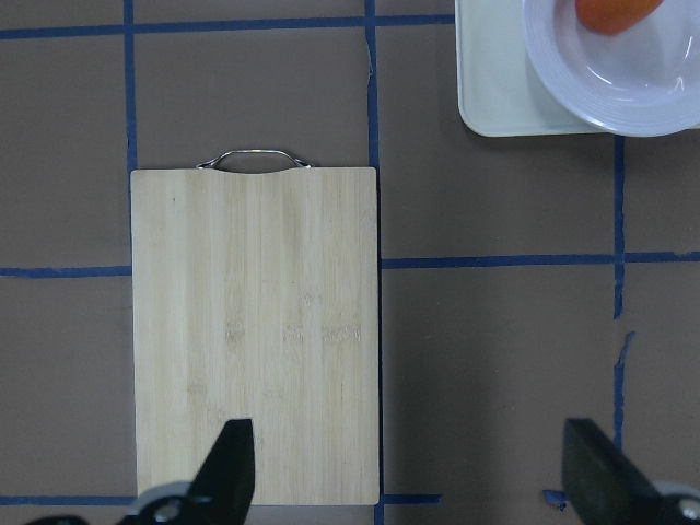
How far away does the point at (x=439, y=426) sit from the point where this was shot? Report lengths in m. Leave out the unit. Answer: 0.511
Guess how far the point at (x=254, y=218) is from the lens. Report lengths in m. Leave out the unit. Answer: 0.495
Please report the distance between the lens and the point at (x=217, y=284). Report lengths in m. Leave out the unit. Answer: 0.498
